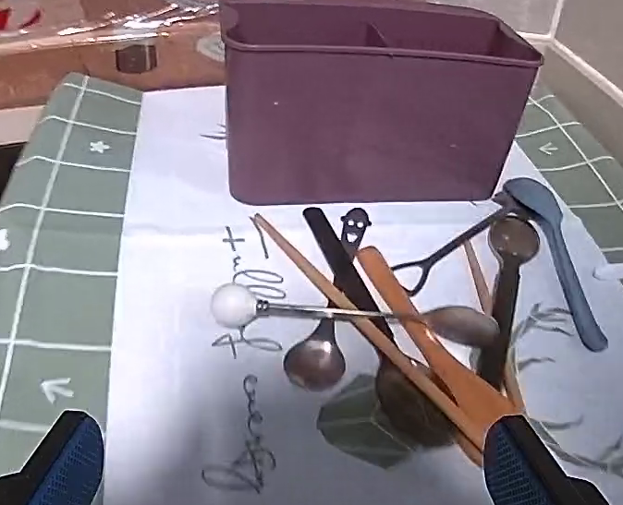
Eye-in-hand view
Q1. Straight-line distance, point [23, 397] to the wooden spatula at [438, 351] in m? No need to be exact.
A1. Best guess: 0.19 m.

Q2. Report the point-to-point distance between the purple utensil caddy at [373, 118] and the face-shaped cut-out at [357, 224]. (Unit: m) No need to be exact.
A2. Close to 0.06 m.

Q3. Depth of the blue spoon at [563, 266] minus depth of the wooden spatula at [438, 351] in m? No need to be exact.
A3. The blue spoon at [563, 266] is 0.06 m farther back.

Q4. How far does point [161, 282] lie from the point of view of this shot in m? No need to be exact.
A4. Roughly 0.29 m from the viewpoint.

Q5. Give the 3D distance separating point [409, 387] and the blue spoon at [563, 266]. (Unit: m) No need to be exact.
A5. The distance is about 0.14 m.

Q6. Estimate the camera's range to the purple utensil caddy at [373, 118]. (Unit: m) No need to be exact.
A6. The purple utensil caddy at [373, 118] sits about 0.32 m away.

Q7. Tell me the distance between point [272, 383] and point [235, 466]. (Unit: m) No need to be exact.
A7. About 0.05 m, straight-line.

